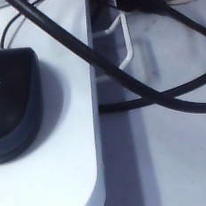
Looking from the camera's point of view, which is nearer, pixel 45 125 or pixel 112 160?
pixel 45 125

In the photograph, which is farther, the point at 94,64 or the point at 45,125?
the point at 45,125

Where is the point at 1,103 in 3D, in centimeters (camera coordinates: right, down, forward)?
(-5.4, 0.0, 21.7)

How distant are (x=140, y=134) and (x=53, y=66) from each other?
83 millimetres

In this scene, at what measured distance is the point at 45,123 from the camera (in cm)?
24.3

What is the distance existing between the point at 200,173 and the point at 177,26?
223 millimetres

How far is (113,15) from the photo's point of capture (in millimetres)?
483

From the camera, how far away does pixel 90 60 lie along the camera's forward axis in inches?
8.25

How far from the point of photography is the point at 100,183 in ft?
0.66

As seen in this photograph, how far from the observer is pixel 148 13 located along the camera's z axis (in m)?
0.49

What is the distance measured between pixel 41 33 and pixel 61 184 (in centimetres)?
18.2

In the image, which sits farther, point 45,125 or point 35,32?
point 35,32

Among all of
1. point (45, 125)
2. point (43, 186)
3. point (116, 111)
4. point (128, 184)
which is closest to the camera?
point (43, 186)

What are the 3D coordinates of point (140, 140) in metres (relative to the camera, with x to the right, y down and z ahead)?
(0.028, 0.028, 0.307)

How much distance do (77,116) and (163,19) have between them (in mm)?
261

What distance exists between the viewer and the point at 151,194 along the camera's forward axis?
26.2cm

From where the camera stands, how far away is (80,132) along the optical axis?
231mm

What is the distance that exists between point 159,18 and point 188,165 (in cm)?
23.8

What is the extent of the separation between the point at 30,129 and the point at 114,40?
21.3cm

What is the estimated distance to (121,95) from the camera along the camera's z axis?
14.10 inches

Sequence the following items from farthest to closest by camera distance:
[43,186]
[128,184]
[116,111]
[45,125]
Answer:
1. [116,111]
2. [128,184]
3. [45,125]
4. [43,186]

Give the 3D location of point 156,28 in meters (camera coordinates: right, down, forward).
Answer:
(0.059, -0.082, 0.455)

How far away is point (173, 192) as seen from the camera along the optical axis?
10.24 inches
